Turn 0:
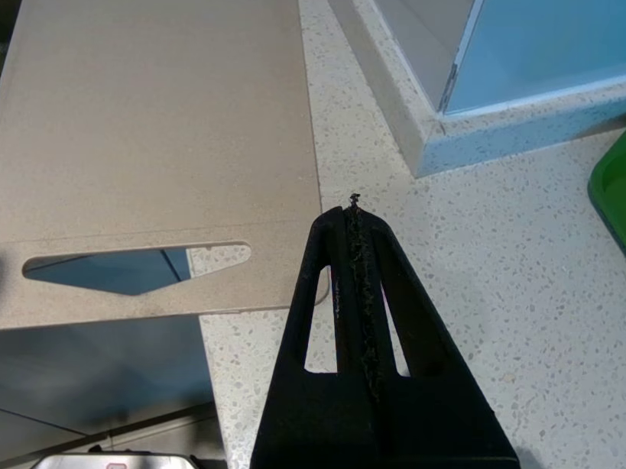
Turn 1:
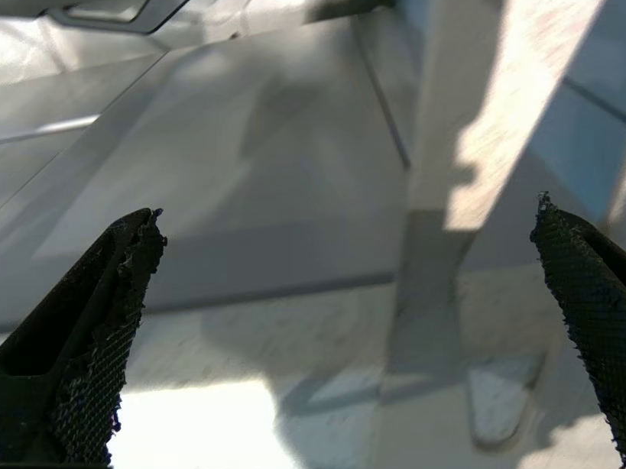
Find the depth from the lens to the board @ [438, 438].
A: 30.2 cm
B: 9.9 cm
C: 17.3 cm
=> C
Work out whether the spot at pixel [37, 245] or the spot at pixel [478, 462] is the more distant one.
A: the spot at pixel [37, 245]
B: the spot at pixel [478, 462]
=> A
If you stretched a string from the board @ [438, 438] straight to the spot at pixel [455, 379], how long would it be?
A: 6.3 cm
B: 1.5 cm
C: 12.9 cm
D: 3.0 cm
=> D
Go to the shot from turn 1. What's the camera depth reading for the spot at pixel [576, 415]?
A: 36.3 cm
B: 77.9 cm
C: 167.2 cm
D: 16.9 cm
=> D
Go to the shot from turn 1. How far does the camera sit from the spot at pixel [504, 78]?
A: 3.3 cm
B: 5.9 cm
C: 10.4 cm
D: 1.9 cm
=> C
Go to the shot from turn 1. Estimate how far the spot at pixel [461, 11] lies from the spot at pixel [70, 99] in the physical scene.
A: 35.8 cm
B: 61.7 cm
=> B
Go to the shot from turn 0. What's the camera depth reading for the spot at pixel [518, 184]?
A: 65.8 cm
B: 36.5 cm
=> B
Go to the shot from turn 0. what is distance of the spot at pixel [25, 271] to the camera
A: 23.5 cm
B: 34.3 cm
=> B
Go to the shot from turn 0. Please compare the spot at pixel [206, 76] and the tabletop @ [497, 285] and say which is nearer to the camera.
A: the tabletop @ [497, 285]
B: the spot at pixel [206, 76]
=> A
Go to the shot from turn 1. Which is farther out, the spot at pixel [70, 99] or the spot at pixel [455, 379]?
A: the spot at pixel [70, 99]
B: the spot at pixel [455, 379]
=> A
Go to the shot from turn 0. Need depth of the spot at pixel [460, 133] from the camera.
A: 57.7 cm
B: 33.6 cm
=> B
